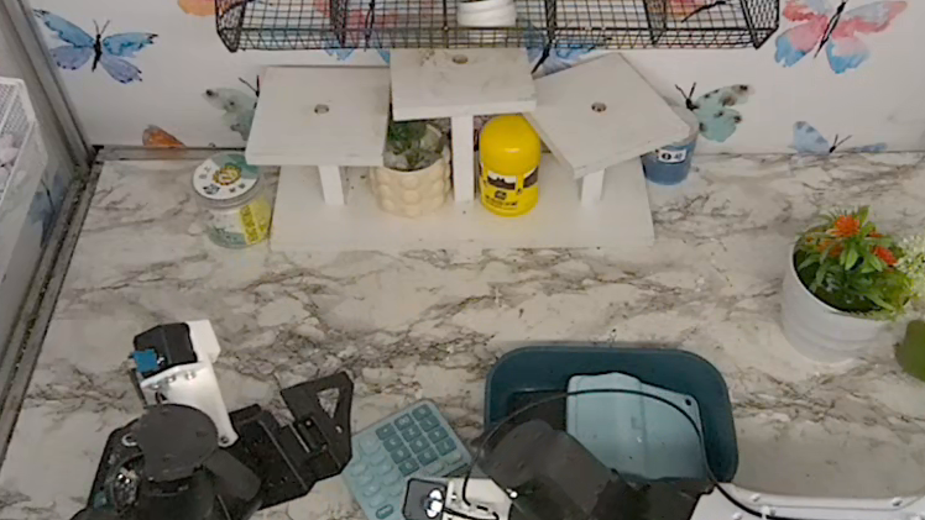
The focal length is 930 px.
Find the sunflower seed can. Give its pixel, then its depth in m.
(240, 197), 1.080 m
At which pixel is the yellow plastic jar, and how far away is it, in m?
(508, 143), 1.077 m
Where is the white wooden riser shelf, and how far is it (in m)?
(492, 152), 1.087 m
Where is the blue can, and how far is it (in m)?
(669, 166), 1.174 m
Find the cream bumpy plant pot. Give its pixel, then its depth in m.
(416, 167), 1.130 m
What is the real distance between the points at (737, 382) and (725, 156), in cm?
34.6
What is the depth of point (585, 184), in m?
1.142
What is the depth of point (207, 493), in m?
0.536
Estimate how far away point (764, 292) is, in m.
1.092
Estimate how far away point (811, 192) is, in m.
1.196
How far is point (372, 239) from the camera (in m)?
1.140
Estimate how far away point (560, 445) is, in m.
0.650
